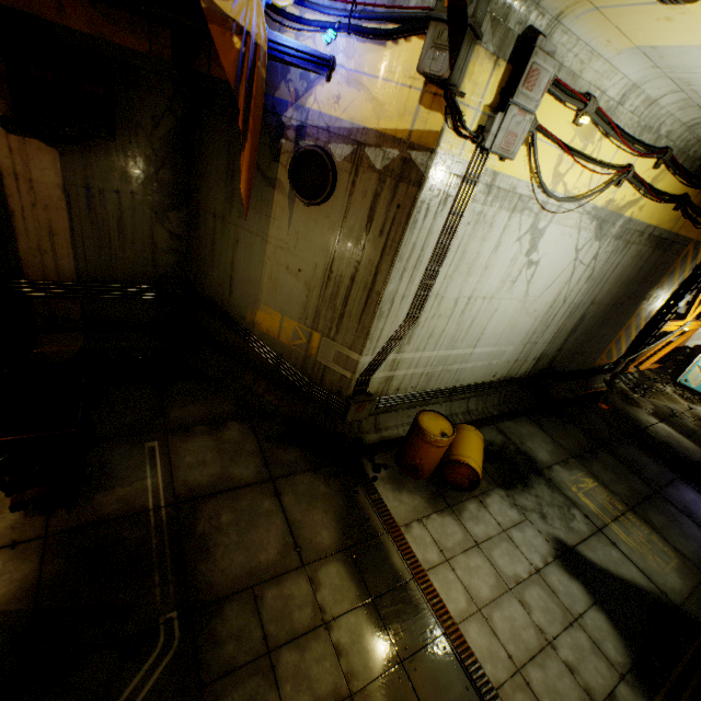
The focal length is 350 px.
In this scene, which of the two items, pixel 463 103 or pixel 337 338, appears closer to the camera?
pixel 463 103

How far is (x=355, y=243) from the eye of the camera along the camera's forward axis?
549cm

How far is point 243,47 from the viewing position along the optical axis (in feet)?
13.6

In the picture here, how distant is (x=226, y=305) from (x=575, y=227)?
7.16 metres

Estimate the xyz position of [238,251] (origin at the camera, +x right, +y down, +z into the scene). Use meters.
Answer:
(-2.10, -1.86, 6.57)

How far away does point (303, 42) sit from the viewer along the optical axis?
15.5 ft

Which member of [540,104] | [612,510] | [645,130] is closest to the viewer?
[540,104]

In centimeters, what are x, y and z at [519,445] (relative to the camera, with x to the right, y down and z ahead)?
(424, 237, 877)

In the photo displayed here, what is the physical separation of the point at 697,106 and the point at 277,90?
684 centimetres

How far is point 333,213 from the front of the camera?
5461 mm

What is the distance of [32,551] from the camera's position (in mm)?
4324

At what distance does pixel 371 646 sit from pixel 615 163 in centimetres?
864

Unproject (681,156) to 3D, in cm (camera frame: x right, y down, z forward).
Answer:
(673, -395, 712)

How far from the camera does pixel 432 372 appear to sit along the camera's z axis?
762 centimetres

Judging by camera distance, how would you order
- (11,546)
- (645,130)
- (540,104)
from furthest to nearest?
(645,130) > (540,104) > (11,546)

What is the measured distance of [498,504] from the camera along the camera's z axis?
7008 millimetres

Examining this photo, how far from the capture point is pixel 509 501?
7.16m

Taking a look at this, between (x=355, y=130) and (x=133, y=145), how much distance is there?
3.81 m

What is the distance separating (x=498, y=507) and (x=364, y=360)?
13.2 ft

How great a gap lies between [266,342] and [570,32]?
21.1 ft

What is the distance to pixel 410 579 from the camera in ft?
17.4

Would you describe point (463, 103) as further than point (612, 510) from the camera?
No

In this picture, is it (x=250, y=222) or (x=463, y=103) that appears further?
(x=250, y=222)
